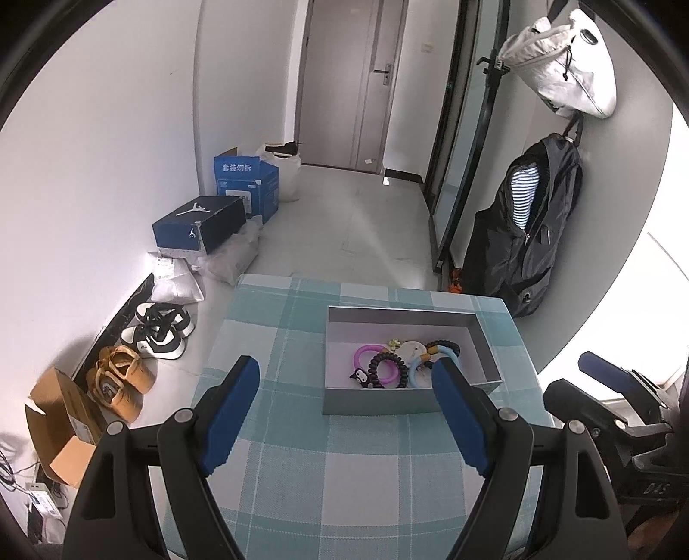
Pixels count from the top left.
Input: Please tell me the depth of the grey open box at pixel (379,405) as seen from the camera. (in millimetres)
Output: Approximately 235 millimetres
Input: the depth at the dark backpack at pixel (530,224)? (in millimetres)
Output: Approximately 433 millimetres
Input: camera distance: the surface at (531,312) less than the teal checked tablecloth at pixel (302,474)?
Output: No
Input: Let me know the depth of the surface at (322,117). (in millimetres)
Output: Approximately 2001 millimetres
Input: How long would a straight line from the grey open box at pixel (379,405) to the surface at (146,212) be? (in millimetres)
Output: Approximately 1044 millimetres
